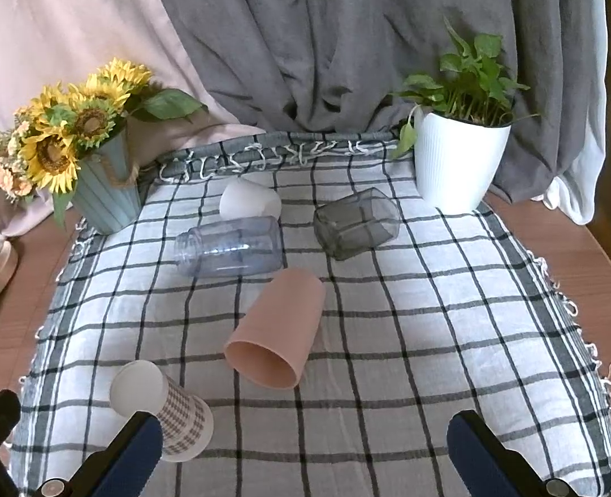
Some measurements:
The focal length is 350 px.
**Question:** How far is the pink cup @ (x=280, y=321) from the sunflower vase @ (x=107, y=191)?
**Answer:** 376 mm

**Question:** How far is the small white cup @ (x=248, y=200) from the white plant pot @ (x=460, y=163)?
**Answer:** 292 mm

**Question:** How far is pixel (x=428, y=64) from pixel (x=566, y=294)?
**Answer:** 427 mm

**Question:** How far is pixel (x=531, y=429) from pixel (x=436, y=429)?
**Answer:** 106 mm

